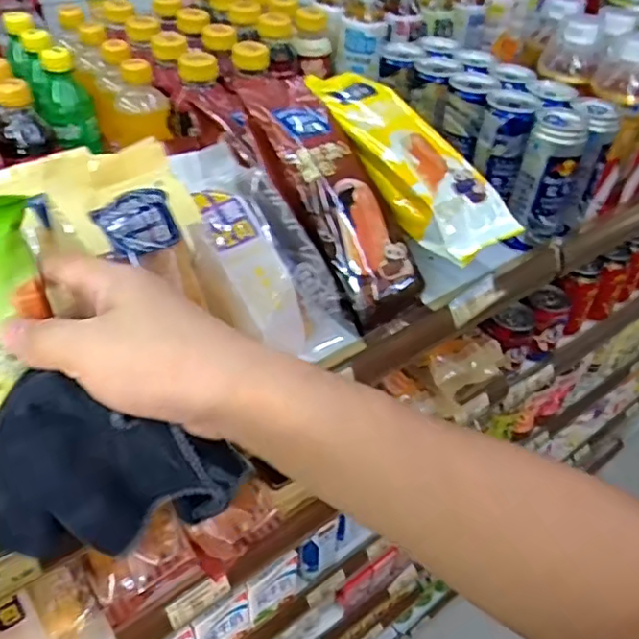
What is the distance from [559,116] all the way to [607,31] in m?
0.148

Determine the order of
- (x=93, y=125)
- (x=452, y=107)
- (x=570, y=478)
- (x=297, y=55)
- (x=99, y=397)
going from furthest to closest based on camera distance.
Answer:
(x=297, y=55) → (x=93, y=125) → (x=452, y=107) → (x=570, y=478) → (x=99, y=397)

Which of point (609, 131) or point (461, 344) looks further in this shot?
point (461, 344)

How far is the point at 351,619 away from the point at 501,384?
0.585 m

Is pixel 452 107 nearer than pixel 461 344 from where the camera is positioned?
Yes

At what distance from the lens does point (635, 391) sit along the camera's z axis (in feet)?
4.831

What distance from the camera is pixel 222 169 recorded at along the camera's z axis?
50.2 centimetres

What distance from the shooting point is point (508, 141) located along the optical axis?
1.873ft

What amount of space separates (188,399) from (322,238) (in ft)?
0.928

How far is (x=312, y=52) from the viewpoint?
2.498 ft

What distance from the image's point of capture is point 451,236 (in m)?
0.510

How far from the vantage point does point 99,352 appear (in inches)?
10.14

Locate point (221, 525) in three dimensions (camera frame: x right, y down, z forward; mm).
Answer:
(-88, 185, 542)

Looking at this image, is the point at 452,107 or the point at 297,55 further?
the point at 297,55

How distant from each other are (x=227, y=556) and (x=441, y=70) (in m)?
0.530

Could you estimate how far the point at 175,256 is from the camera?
1.328ft

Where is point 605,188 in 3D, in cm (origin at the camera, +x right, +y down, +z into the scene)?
(29.8, -13.6, 62.8)

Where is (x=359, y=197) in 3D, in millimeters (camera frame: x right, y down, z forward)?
(34, -106, 522)

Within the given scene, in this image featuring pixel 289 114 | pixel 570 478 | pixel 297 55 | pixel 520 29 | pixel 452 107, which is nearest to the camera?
pixel 570 478

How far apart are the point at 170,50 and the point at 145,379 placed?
21.52 inches

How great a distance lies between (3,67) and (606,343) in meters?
0.998

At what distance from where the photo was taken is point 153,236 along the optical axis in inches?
15.70

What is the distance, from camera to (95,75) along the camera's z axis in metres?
0.690
